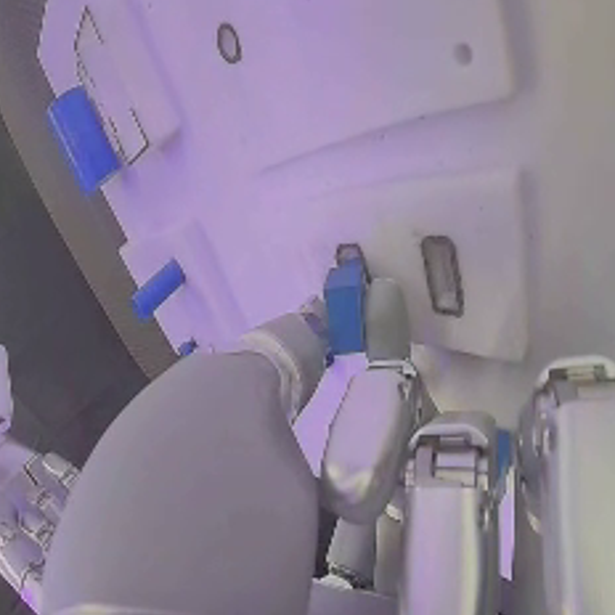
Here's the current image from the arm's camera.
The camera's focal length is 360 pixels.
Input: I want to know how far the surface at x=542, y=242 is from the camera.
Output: 0.091 meters
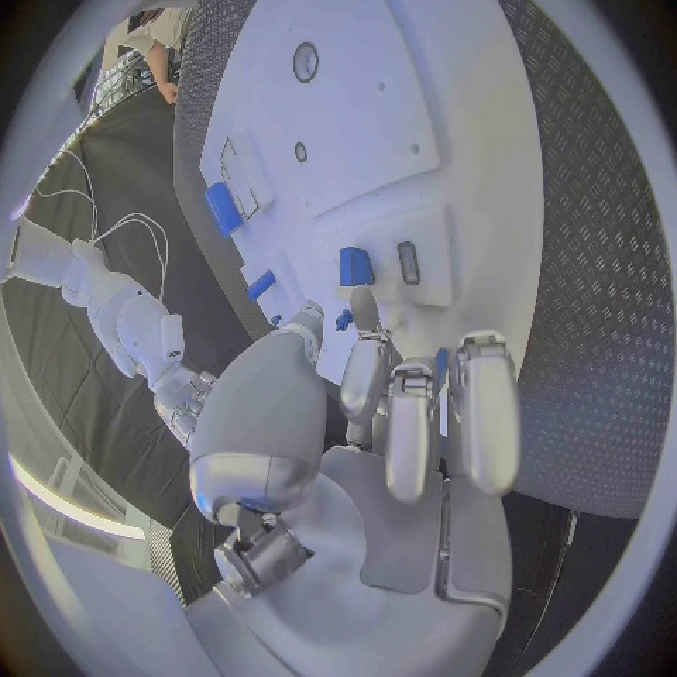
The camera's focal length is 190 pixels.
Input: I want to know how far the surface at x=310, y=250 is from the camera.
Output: 0.179 meters
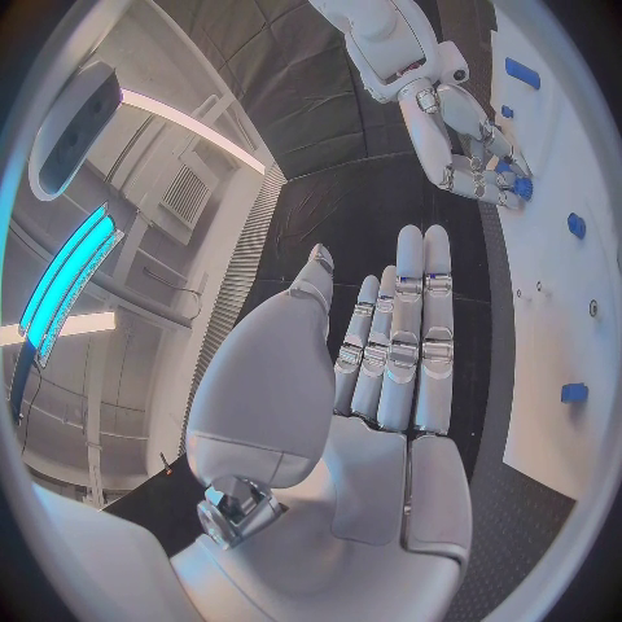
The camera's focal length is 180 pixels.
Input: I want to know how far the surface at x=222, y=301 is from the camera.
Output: 1.348 meters
